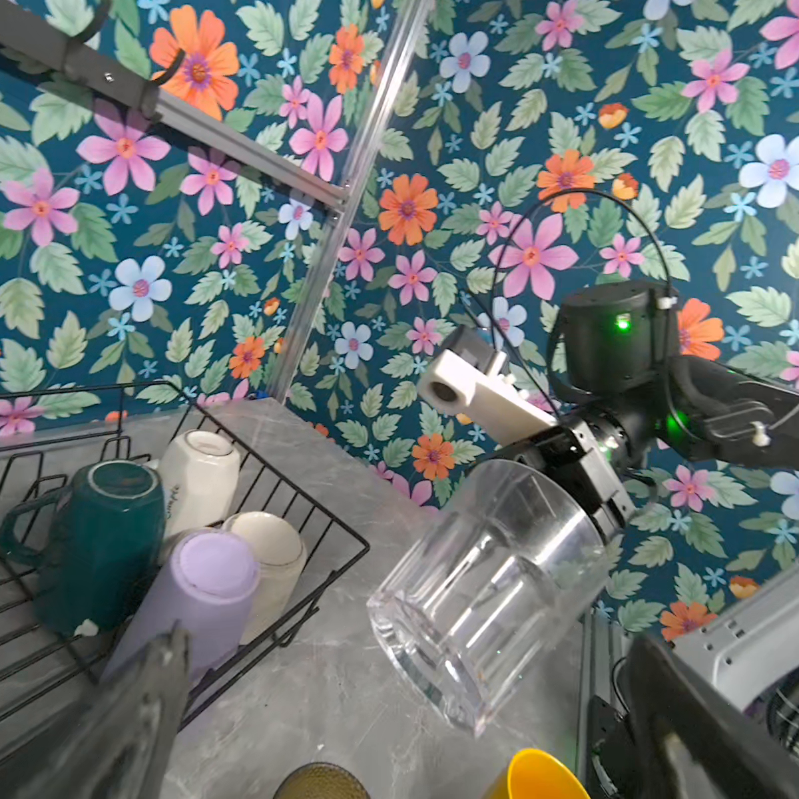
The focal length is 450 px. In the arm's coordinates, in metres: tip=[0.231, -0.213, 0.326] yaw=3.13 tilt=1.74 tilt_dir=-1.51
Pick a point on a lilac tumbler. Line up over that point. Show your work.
Lilac tumbler: pixel (208, 578)
Where the gripper would land: below the picture
Gap right in the picture ≈ -0.074 m
Gap up in the picture ≈ 0.175 m
Picture right, in the arm's axes = (cos(yaw), sin(yaw)) = (cos(3.13), sin(3.13)) = (-1.000, 0.012)
Picture up, in the arm's axes = (-sin(yaw), cos(yaw)) = (-0.012, -1.000)
Move = gap right * picture right + gap up * picture up = -0.074 * (-1.000, 0.012) + 0.175 * (-0.012, -1.000) = (0.072, -0.176) m
New position = tip + move = (0.231, -0.213) + (0.072, -0.176) = (0.303, -0.389) m
Length of the move = sqrt(0.072^2 + (-0.176)^2) = 0.190 m
Lined up already (within 0.02 m)? 0.190 >= 0.02, so no
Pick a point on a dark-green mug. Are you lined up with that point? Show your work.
Dark-green mug: pixel (97, 558)
Where the gripper would land: below the picture
Gap right in the picture ≈ -0.160 m
Gap up in the picture ≈ 0.214 m
Picture right, in the arm's axes = (cos(yaw), sin(yaw)) = (cos(3.13), sin(3.13)) = (-1.000, 0.012)
Picture up, in the arm's axes = (-sin(yaw), cos(yaw)) = (-0.012, -1.000)
Move = gap right * picture right + gap up * picture up = -0.160 * (-1.000, 0.012) + 0.214 * (-0.012, -1.000) = (0.157, -0.216) m
New position = tip + move = (0.231, -0.213) + (0.157, -0.216) = (0.388, -0.429) m
Length of the move = sqrt(0.157^2 + (-0.216)^2) = 0.267 m
Lined up (within 0.02 m)? 0.267 >= 0.02, so no
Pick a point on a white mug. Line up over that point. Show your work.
White mug: pixel (270, 536)
Where the gripper would land: below the picture
Gap right in the picture ≈ -0.053 m
Gap up in the picture ≈ 0.295 m
Picture right, in the arm's axes = (cos(yaw), sin(yaw)) = (cos(3.13), sin(3.13)) = (-1.000, 0.012)
Picture up, in the arm's axes = (-sin(yaw), cos(yaw)) = (-0.012, -1.000)
Move = gap right * picture right + gap up * picture up = -0.053 * (-1.000, 0.012) + 0.295 * (-0.012, -1.000) = (0.049, -0.296) m
New position = tip + move = (0.231, -0.213) + (0.049, -0.296) = (0.280, -0.509) m
Length of the move = sqrt(0.049^2 + (-0.296)^2) = 0.300 m
Lined up already (within 0.02 m)? 0.300 >= 0.02, so no
